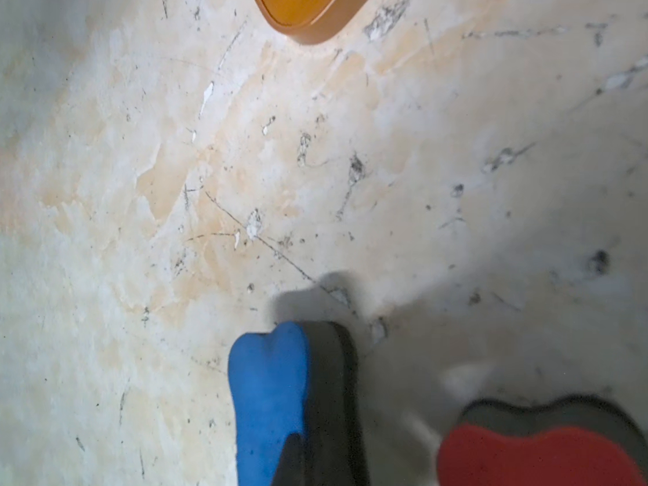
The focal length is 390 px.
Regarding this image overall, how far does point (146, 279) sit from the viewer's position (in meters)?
0.19

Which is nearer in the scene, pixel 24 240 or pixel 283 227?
pixel 283 227

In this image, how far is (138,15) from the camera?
182 millimetres

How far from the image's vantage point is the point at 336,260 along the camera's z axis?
12.4 cm

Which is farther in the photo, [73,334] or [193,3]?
[73,334]

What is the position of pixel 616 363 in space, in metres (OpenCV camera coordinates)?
(0.061, 0.023, 0.086)

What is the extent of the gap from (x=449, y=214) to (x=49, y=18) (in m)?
0.29

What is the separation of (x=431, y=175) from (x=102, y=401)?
219mm

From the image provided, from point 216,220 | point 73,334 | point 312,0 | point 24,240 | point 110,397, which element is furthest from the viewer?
point 24,240

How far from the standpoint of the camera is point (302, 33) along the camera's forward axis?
11.7cm

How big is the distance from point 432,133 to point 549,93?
2.7 centimetres

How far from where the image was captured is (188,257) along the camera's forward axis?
16.7 cm

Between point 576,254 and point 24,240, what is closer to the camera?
point 576,254

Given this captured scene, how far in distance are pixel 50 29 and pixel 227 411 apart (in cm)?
25.5

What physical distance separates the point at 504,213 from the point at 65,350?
272 mm

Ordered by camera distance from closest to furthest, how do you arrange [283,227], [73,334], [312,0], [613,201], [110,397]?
[613,201], [312,0], [283,227], [110,397], [73,334]

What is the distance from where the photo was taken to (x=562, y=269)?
0.297 ft

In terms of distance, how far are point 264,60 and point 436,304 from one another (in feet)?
0.32

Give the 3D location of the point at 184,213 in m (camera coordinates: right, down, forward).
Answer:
(-0.061, -0.013, 0.167)

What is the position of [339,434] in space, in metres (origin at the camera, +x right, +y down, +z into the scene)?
(0.003, 0.040, 0.090)

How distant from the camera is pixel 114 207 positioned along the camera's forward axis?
0.20 metres

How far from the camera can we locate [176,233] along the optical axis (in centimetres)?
17.2

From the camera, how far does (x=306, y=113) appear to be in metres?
0.13
